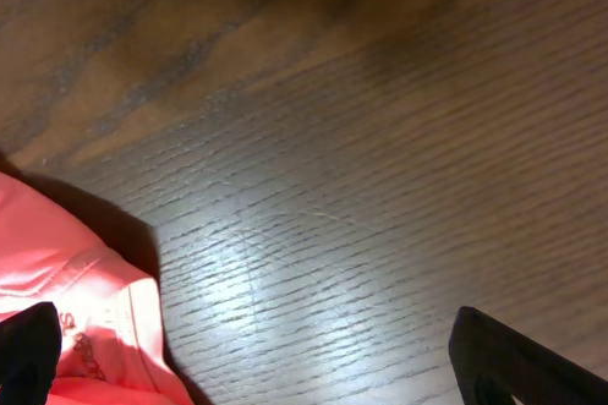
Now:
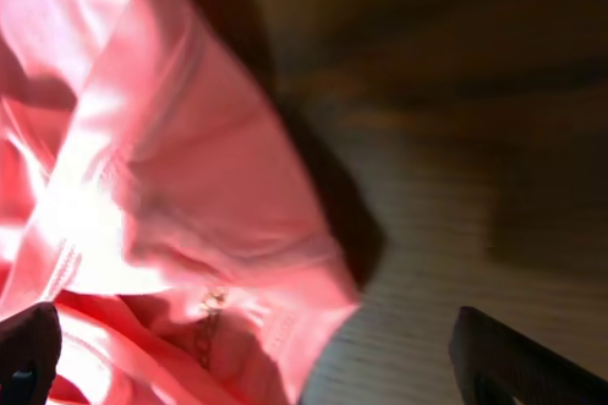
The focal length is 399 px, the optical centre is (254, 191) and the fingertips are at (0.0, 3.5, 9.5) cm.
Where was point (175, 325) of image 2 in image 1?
[64, 362]
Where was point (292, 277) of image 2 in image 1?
[75, 287]
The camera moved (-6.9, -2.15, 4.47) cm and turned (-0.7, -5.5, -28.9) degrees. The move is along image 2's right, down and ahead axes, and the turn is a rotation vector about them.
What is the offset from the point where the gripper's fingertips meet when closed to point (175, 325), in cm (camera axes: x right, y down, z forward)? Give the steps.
In image 1: (64, 362)
Lens distortion: small
With the camera's turn undone = (64, 362) rotated by (0.7, 5.5, 28.9) degrees = (54, 251)
Disparity in x = 54 - 175 = -121 px
Pixels from centre = 54 - 254 = -200 px
Depth = (focal length · move right - pixels from centre · move ahead) / disparity = (399 · (-6.9) - (-200) · 4.47) / (-121) = (-2753.1 - (-894)) / (-121) = -1859.1 / (-121) = 15.4 cm
Right of the camera = (x - centre x) · depth / focal length = (175 - 254) · 15.4 / 399 = -3.0 cm
Down from the camera = (y - centre y) · depth / focal length = (325 - 191) · 15.4 / 399 = 5.2 cm
From the fingertips = (right, down, depth) - fingertips = (-3.0, 5.2, 15.4) - (0.0, 3.5, 9.5) = (-3.0, 1.7, 5.9) cm
Is that point where the fingertips would close? no
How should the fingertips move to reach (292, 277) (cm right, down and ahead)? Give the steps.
In image 1: (75, 287)
Lens distortion: small
With the camera's turn undone = (75, 287) rotated by (0.7, 5.5, 28.9) degrees = (97, 193)
Disparity in x = 97 - 292 = -195 px
Pixels from centre = 97 - 254 = -157 px
Depth = (focal length · move right - pixels from centre · move ahead) / disparity = (399 · (-6.9) - (-157) · 4.47) / (-195) = (-2753.1 - (-701.79)) / (-195) = -2051.31 / (-195) = 10.5 cm
Right of the camera = (x - centre x) · depth / focal length = (292 - 254) · 10.5 / 399 = 1.0 cm
Down from the camera = (y - centre y) · depth / focal length = (277 - 191) · 10.5 / 399 = 2.3 cm
From the fingertips = (right, down, depth) - fingertips = (1.0, 2.3, 10.5) - (0.0, 3.5, 9.5) = (1.0, -1.2, 1.0) cm
Is that point where the fingertips would close? maybe
